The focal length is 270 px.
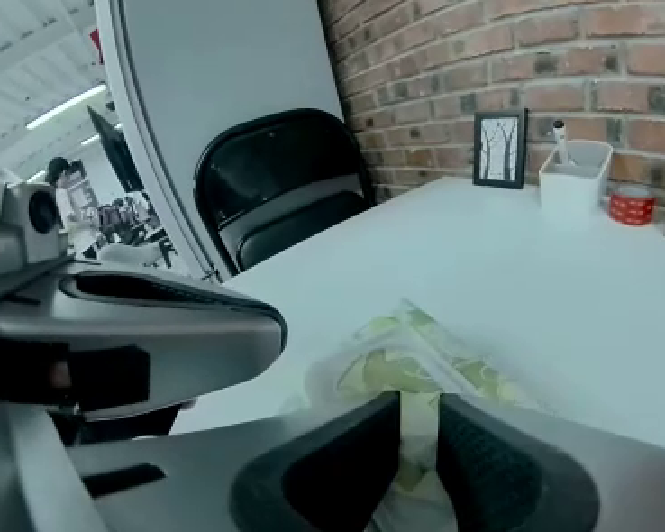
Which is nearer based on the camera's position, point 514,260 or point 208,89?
point 514,260

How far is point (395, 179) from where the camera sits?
2.679ft

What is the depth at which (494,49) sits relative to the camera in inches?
14.24

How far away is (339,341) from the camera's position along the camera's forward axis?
10.42 inches

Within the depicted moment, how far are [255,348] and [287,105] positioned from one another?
0.741m

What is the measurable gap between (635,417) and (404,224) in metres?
0.405

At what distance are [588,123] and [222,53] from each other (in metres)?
0.795

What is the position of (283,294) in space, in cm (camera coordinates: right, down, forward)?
(-6.7, 3.9, 38.5)

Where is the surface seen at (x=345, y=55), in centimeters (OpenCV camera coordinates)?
(-0.1, -64.7, 73.4)

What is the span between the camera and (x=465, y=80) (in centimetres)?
44.9

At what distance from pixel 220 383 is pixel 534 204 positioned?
1.533ft

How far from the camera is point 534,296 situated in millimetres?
206

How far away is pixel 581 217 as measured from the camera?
0.271 meters

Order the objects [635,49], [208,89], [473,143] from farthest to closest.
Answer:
[208,89] → [473,143] → [635,49]

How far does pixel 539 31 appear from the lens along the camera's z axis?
0.899 feet

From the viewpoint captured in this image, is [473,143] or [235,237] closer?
[473,143]

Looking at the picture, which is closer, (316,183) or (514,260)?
(514,260)

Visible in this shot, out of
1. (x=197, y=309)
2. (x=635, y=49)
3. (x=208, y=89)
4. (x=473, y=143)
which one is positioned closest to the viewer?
(x=197, y=309)

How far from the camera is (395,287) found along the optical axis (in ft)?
0.997

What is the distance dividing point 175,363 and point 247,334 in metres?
0.028

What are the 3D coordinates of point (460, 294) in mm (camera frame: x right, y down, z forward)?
(127, 30, 251)

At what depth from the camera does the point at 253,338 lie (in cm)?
10.9

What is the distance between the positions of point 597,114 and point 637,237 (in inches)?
8.94
